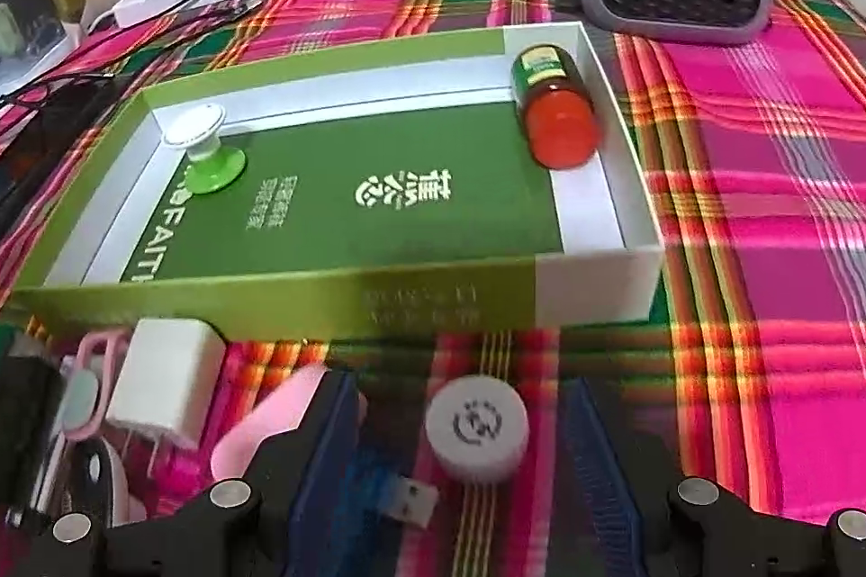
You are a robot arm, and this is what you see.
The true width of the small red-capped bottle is 3 centimetres.
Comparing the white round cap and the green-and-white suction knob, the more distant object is the green-and-white suction knob.
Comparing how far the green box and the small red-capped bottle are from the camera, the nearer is the green box.
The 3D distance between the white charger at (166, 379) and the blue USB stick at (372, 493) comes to 8 centimetres.
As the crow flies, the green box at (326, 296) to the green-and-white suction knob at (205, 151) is 12 centimetres.
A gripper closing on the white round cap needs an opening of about 3 centimetres.
